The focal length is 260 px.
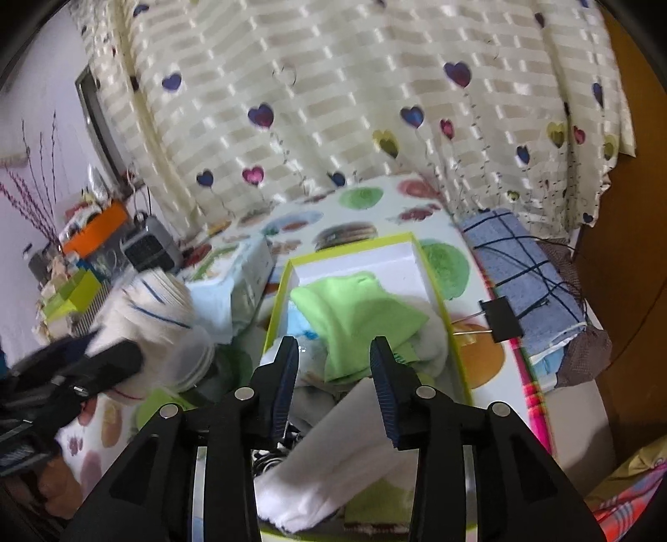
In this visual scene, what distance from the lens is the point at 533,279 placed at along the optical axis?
0.40 meters

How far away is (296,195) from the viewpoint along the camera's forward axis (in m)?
0.59

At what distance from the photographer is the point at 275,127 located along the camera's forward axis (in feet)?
1.65

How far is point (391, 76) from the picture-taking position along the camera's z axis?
0.37 meters

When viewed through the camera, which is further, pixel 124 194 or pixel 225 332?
pixel 124 194

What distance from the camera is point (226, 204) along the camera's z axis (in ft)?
1.91

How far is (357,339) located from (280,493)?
0.10 metres

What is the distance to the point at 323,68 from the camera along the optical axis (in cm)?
38.5

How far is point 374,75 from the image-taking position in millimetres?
379

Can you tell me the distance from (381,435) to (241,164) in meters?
0.59

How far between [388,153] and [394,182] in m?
0.11

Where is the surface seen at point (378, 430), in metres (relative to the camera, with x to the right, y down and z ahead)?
(0.023, 0.075, 0.111)

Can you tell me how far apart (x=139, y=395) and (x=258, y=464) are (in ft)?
0.28

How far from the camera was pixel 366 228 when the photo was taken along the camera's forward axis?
37.4 centimetres

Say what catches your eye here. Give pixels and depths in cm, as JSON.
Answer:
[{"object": "box", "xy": [434, 294], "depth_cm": 21.2}, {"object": "green cloth", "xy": [359, 309], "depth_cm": 16.3}]

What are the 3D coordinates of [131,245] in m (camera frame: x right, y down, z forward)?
(-0.401, -0.069, 0.396)

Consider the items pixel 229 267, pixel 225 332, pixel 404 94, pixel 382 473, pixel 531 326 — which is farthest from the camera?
pixel 404 94

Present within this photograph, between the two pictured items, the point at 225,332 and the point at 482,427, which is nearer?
the point at 482,427
